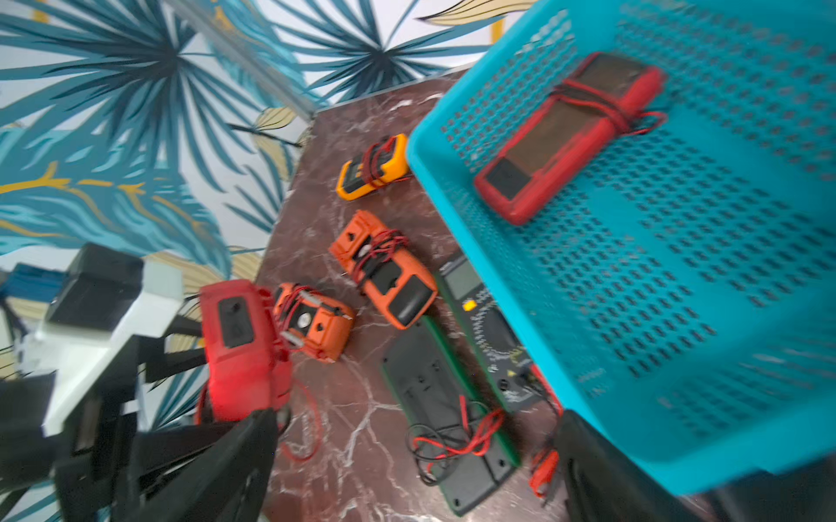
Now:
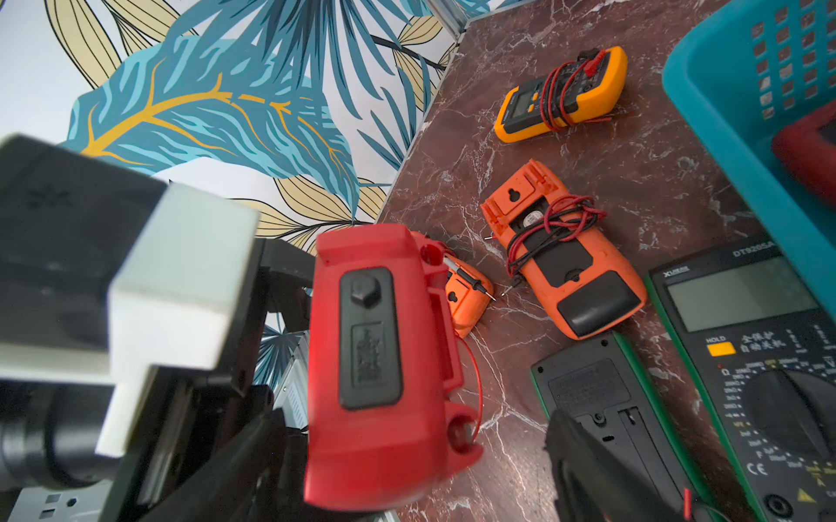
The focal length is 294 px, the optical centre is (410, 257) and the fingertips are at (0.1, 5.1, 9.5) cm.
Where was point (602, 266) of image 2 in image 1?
[408, 273]
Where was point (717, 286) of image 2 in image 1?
[464, 269]
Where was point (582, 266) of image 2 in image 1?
[397, 276]
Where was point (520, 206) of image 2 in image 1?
[356, 243]
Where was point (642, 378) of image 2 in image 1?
[440, 340]
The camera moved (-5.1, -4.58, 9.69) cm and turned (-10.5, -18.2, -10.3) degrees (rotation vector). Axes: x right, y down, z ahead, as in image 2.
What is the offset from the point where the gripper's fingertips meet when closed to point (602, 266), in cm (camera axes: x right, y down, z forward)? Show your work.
Match in image 1: (408, 273)
Lens distortion: small
Corrected for the turn = (408, 273) rotated by (10.5, 18.2, 10.3) degrees = (507, 226)
Disparity in x = 507 - 602 = -95 px
Pixels from centre = 507 - 410 = 97 px
Depth = (focal length × move right - pixels from centre × move ahead) / disparity = (294 × (-5.1) - 97 × 9.69) / (-95) = (-1499.4 - 939.93) / (-95) = -2439.33 / (-95) = 25.7 cm
Right of the camera = (x - centre x) × depth / focal length = (602 - 410) × 25.7 / 294 = 16.8 cm
Down from the camera = (y - centre y) × depth / focal length = (266 - 257) × 25.7 / 294 = 0.8 cm
From the fingertips = (right, down, depth) - fingertips = (16.8, 0.8, 25.7) - (0.1, 5.1, 9.5) = (16.7, -4.3, 16.2) cm
Between the fingers? no
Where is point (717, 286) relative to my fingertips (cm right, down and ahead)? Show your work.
Match in image 1: (464, 269)
Lens distortion: small
Corrected for the turn = (464, 269) rotated by (10.5, 18.2, 10.3) degrees = (572, 233)
Disparity in x = 572 - 717 = -145 px
Pixels from centre = 572 - 410 = 162 px
Depth = (focal length × move right - pixels from centre × move ahead) / disparity = (294 × (-5.1) - 162 × 9.69) / (-145) = (-1499.4 - 1569.78) / (-145) = -3069.18 / (-145) = 21.2 cm
Right of the camera = (x - centre x) × depth / focal length = (717 - 410) × 21.2 / 294 = 22.1 cm
Down from the camera = (y - centre y) × depth / focal length = (286 - 257) × 21.2 / 294 = 2.1 cm
From the fingertips = (right, down, depth) - fingertips = (22.1, 2.1, 21.2) - (0.1, 5.1, 9.5) = (22.0, -3.0, 11.7) cm
Between the fingers? no
